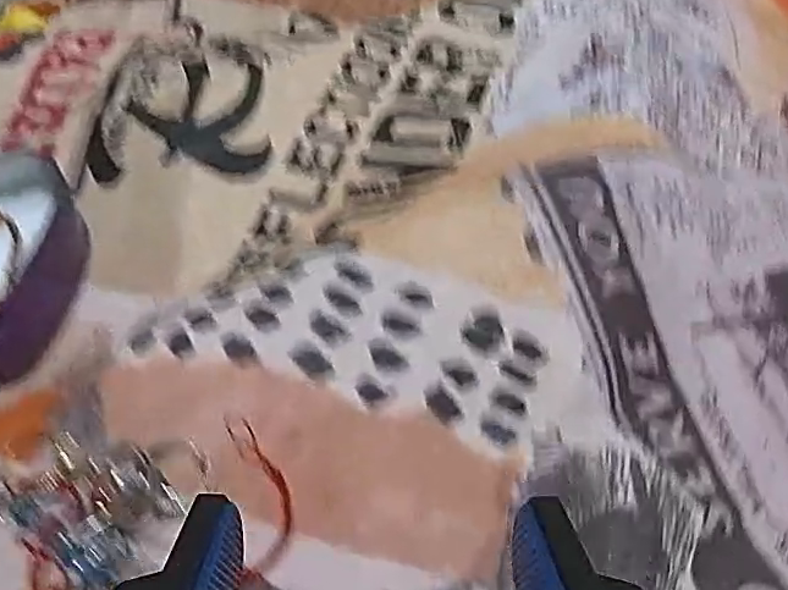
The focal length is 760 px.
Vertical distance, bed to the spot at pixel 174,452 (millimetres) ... 0
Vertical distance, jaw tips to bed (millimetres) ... 37
